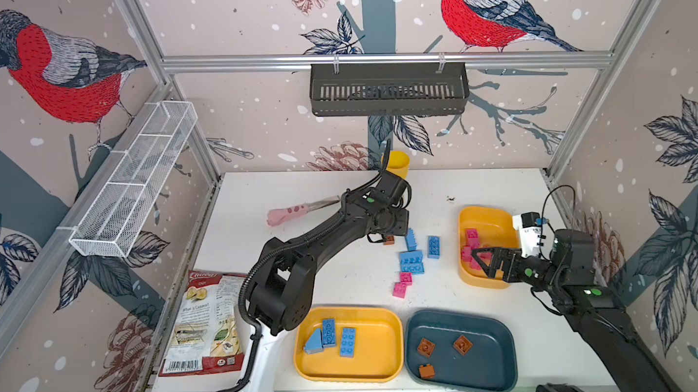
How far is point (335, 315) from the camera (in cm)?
88.4
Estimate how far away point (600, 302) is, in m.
0.567
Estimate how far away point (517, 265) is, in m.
0.719
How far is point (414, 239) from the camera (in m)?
1.055
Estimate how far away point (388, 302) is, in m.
0.942
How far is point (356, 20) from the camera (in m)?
0.916
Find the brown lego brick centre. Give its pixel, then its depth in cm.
(462, 344), 84.5 cm
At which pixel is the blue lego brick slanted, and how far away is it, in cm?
(314, 344), 83.8 cm
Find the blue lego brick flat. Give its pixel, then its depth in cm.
(348, 338), 86.1 cm
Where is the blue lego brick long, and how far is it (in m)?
(329, 338), 0.852 m
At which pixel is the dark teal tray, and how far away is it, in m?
(490, 364), 0.819 m
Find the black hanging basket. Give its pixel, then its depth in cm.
(359, 92), 109.4 cm
